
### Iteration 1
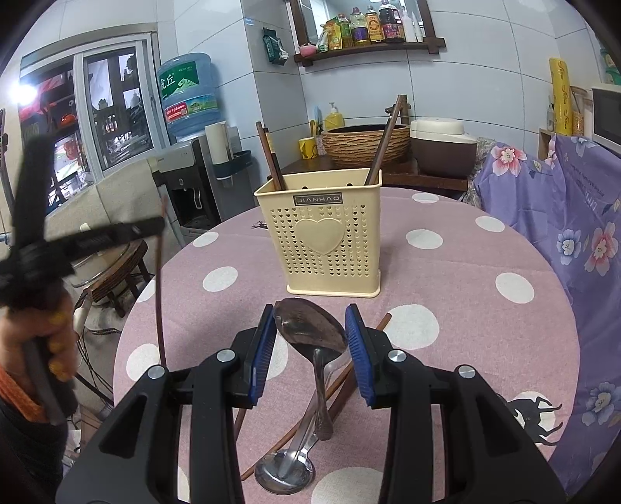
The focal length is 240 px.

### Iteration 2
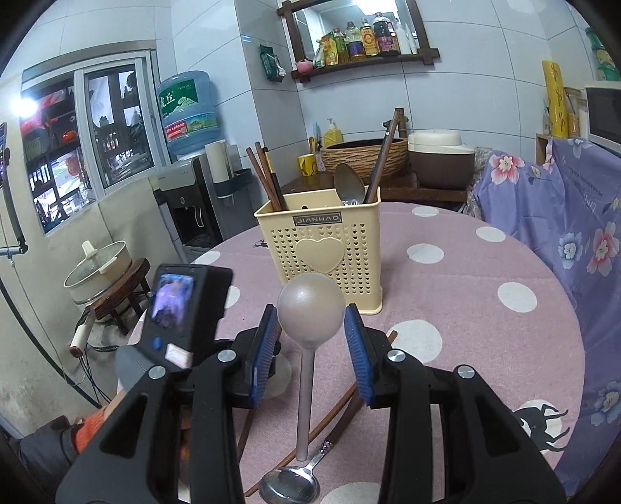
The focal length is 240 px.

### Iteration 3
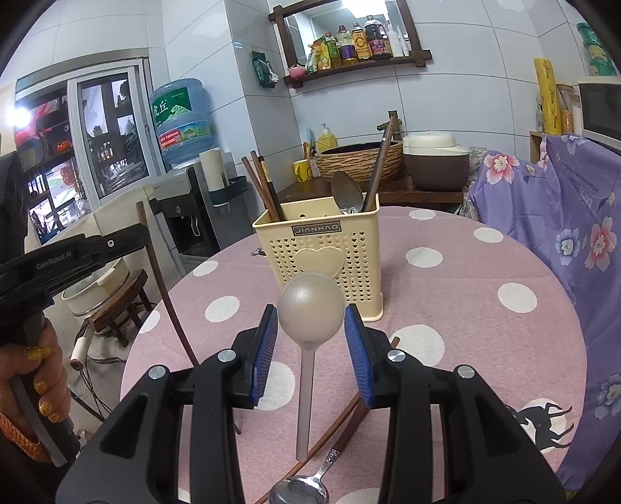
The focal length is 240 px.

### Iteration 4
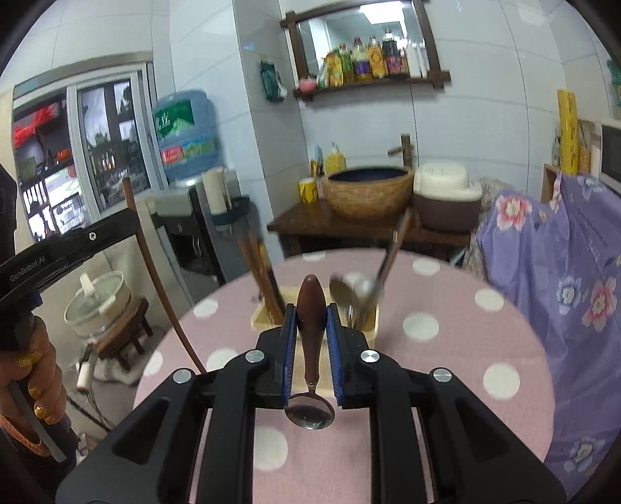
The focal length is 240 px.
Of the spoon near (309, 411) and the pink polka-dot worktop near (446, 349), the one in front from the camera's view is the spoon.
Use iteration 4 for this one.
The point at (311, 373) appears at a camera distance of 12.0 centimetres.
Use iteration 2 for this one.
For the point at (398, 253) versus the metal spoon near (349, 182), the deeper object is the point at (398, 253).
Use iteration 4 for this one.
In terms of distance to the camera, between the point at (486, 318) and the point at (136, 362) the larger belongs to the point at (136, 362).
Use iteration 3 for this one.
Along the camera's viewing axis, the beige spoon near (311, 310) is 11.7 centimetres out.
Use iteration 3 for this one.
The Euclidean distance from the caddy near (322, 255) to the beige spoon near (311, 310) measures 15.4 centimetres.
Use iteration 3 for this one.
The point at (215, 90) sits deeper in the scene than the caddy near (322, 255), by 60.7 centimetres.
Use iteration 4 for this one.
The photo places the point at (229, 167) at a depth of 103.1 centimetres.
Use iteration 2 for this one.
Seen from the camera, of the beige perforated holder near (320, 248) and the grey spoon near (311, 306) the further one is the beige perforated holder.
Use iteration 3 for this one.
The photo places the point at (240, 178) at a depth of 101.2 centimetres.
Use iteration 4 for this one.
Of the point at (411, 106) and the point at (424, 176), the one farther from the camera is the point at (411, 106).
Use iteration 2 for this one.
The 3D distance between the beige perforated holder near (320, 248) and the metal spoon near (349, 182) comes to 8.7 centimetres.
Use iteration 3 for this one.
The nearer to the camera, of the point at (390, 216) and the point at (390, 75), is the point at (390, 216).
